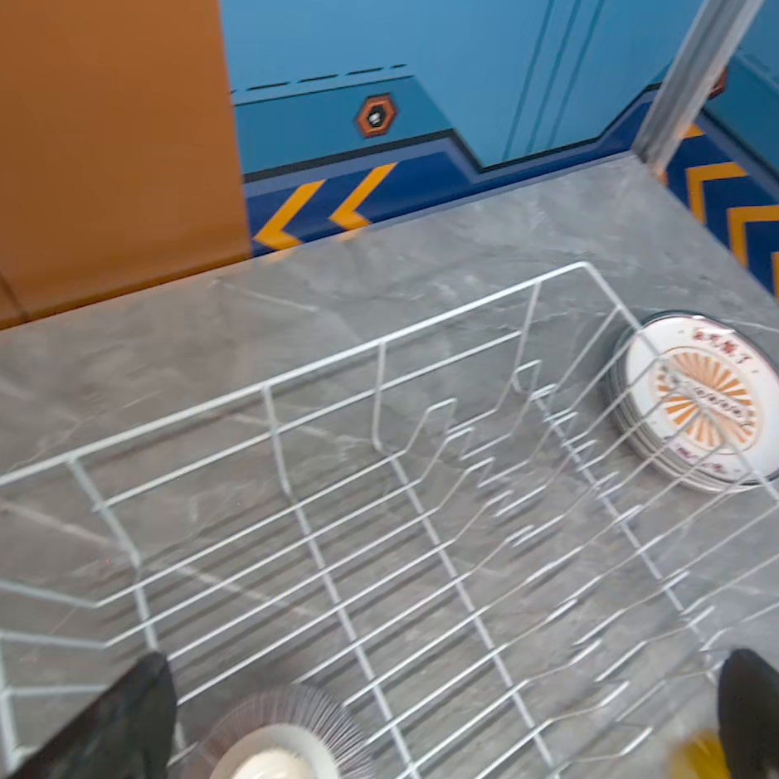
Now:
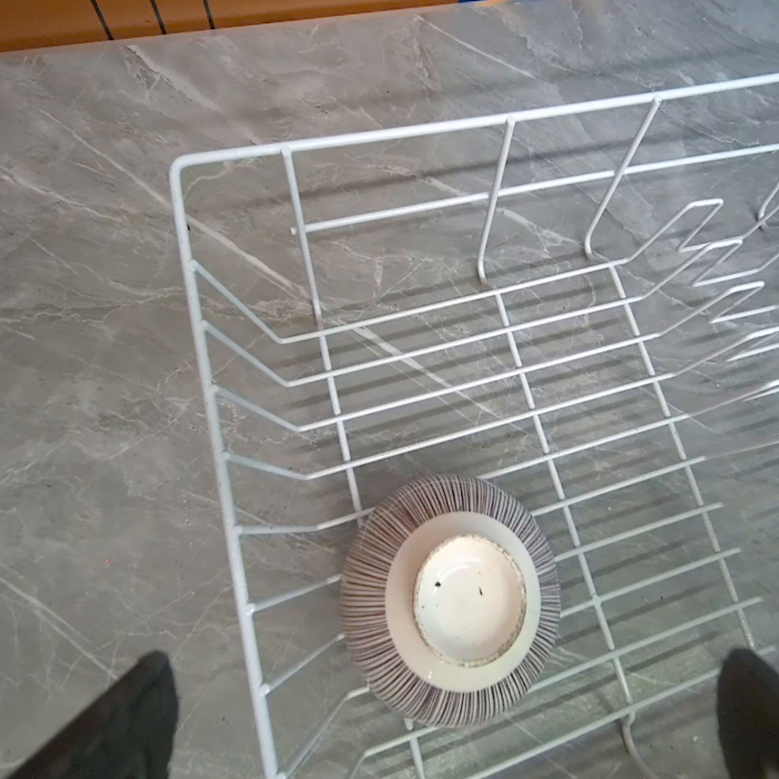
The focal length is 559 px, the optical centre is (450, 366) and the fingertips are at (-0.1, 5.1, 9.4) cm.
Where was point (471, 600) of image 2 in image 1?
out of view
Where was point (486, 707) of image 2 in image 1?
out of view
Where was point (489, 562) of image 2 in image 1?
[285, 769]
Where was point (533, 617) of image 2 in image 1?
out of view
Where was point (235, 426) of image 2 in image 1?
[35, 716]
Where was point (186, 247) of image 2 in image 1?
out of view
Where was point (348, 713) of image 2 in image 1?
out of view
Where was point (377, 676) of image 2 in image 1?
out of view
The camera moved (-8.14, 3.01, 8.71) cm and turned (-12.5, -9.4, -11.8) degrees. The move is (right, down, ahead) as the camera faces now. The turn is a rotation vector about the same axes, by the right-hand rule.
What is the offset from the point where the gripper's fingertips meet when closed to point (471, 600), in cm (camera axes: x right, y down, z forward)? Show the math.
Match in image 1: out of view, so can't triangulate
Depth by eye ≈ 23.9 cm
Right of the camera ≈ 0.9 cm
Down from the camera ≈ 9.4 cm
From the fingertips = (right, down, depth) − fingertips = (0.9, 9.4, 23.9) − (-0.1, 5.1, 9.4) = (1.0, 4.3, 14.5) cm
Between the fingers? no
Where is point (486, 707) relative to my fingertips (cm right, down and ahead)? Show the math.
Match in image 1: out of view, so can't triangulate
Depth by eye ≈ 24.2 cm
Right of the camera ≈ 1.6 cm
Down from the camera ≈ 13.8 cm
From the fingertips = (right, down, depth) − fingertips = (1.6, 13.8, 24.2) − (-0.1, 5.1, 9.4) = (1.7, 8.7, 14.8) cm
Between the fingers? no
